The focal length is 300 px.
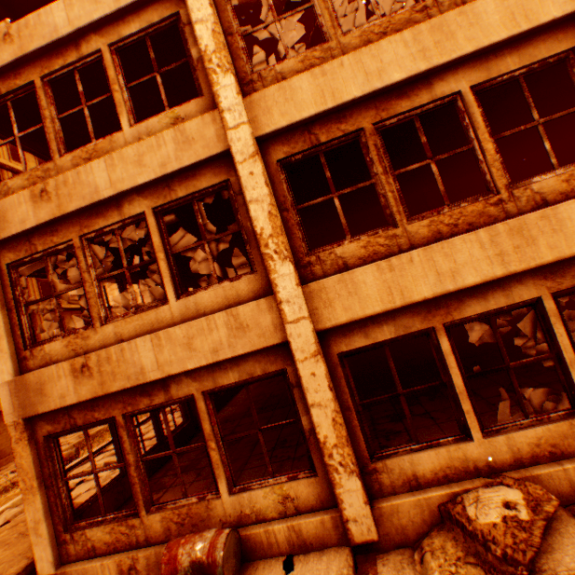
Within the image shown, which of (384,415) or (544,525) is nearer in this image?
(544,525)

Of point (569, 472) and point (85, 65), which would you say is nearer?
point (569, 472)

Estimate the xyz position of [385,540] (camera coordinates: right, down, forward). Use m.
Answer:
(1.29, 3.32, 3.97)

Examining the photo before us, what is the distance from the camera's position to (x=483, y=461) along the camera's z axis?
3.94 meters

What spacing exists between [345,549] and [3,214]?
7.39 meters

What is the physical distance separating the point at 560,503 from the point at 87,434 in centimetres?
674

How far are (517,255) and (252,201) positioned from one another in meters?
3.62

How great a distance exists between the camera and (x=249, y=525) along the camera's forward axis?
4.39m

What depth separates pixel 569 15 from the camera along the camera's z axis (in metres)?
3.85

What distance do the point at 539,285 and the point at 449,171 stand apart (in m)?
7.48

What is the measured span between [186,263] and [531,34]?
10.5 meters

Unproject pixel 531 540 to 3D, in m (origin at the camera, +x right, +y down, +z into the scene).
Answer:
(2.50, 2.58, 3.09)

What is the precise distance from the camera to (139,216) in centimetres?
489

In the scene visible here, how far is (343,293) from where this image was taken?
13.7 ft

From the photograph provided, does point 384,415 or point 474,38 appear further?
point 384,415

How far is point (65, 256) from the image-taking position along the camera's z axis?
659 cm

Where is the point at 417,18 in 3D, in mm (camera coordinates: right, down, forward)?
(1884, -3894, 4254)

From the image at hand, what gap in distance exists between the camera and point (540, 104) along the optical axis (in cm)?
692

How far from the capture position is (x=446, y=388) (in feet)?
13.5

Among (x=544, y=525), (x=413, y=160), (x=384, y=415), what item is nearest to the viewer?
(x=544, y=525)

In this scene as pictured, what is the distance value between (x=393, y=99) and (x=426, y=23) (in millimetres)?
1055

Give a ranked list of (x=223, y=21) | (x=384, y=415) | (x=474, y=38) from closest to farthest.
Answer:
(x=474, y=38) → (x=223, y=21) → (x=384, y=415)

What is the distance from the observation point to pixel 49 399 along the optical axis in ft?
15.8
